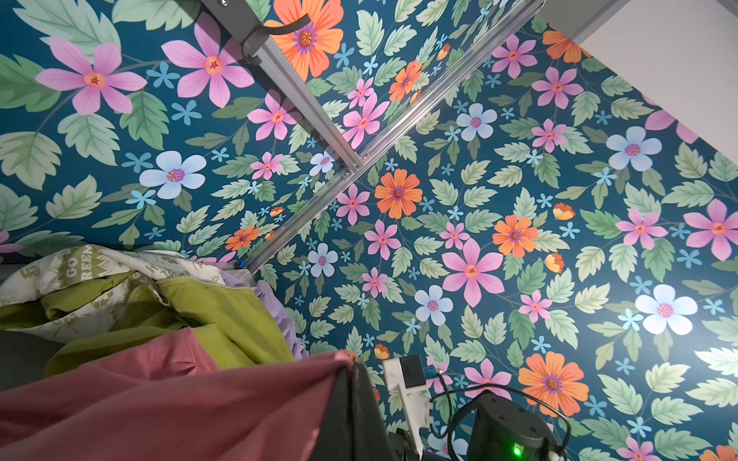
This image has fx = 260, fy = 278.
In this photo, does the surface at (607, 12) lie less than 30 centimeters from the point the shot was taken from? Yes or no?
no

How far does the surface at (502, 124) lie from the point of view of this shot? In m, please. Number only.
0.598

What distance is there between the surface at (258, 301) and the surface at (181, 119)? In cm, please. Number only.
30.1

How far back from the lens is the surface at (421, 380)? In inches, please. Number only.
11.8

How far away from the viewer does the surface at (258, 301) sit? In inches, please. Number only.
19.0

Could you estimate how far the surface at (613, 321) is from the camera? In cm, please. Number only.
50.9

